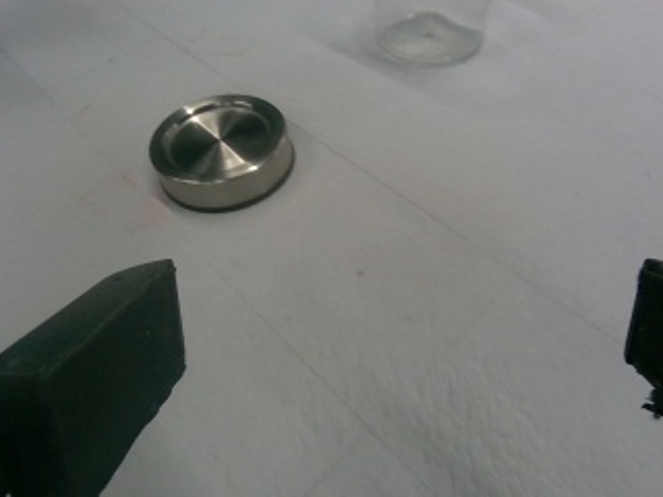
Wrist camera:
In reality, the lid at (224, 152) is 6.6 centimeters wide.
The depth of the lid at (224, 152) is 22.7 centimeters.
